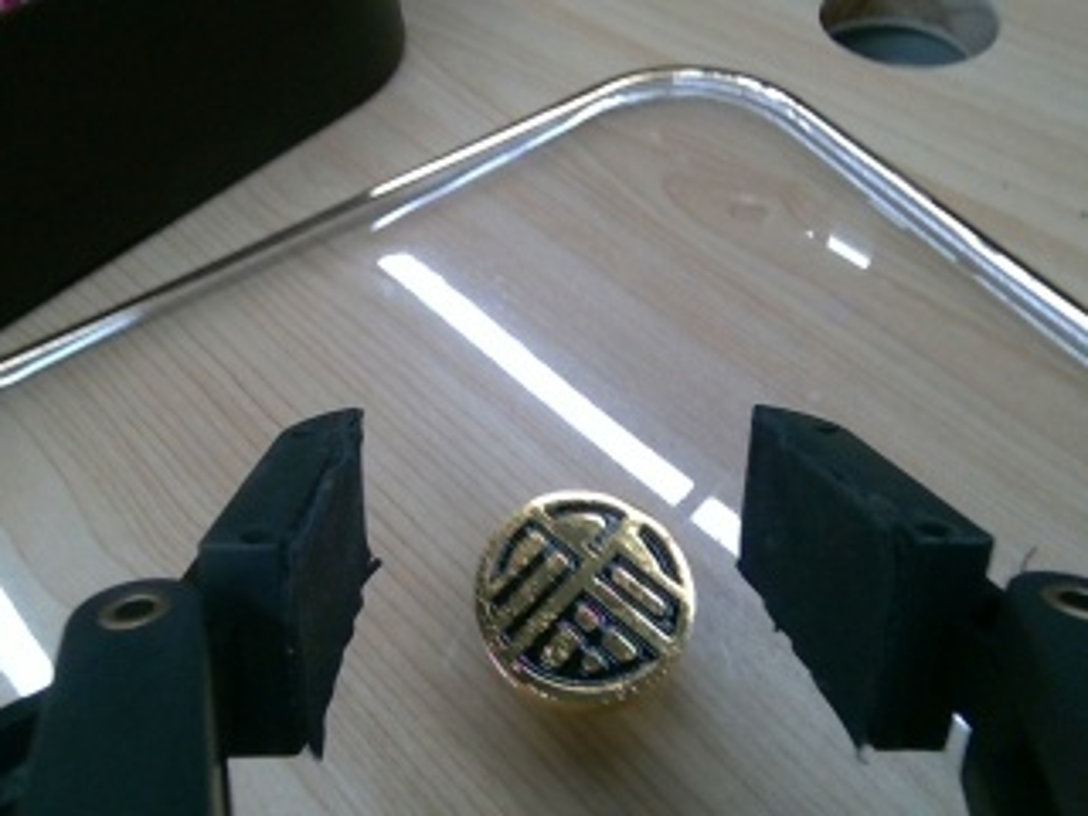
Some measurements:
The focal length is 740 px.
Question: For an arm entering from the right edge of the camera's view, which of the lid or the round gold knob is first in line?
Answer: The round gold knob.

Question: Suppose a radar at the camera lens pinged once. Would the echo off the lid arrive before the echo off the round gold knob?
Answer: No.

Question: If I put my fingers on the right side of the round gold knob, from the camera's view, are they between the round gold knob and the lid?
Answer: No.

